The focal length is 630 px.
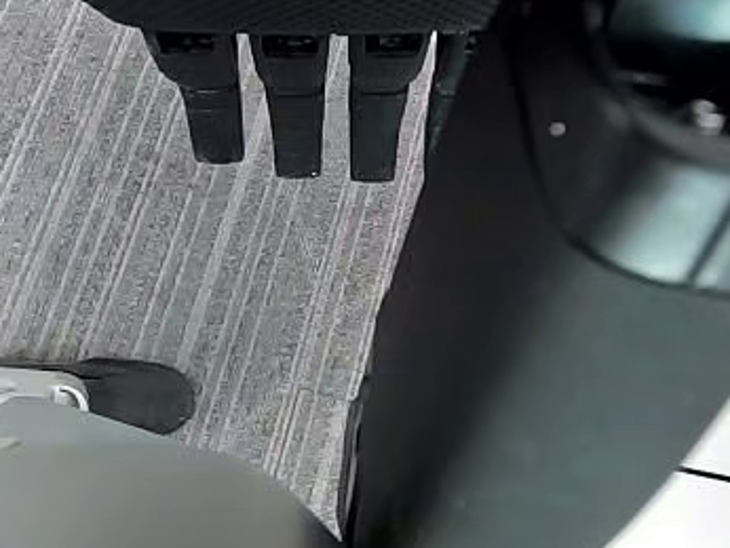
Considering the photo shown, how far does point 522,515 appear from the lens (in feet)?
0.25

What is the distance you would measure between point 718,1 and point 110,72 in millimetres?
656

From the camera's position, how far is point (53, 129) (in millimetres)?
591

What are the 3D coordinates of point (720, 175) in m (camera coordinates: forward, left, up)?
(0.047, -0.026, 0.007)

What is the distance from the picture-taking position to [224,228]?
0.64 meters

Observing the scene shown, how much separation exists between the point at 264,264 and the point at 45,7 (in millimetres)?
336

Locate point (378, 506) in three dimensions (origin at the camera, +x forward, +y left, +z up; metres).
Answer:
(0.084, -0.002, -0.030)

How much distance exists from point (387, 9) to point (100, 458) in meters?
0.08

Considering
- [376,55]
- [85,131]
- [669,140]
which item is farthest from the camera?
[85,131]

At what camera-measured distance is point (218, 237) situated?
0.64 meters

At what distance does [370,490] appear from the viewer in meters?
0.08

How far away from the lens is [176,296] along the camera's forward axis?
619mm

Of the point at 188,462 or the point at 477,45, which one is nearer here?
the point at 477,45

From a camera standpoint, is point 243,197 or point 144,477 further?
point 243,197

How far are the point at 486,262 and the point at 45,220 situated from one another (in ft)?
2.02

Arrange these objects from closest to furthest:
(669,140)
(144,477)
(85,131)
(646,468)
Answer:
(669,140), (646,468), (144,477), (85,131)

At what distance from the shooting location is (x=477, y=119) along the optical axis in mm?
57

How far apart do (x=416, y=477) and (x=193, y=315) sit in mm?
576

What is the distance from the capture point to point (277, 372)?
647 millimetres

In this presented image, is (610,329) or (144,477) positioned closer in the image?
(610,329)

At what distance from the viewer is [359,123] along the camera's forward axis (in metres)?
0.15

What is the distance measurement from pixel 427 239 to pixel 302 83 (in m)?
0.08

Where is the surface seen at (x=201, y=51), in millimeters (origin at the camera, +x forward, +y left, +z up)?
(117, 31, 43)
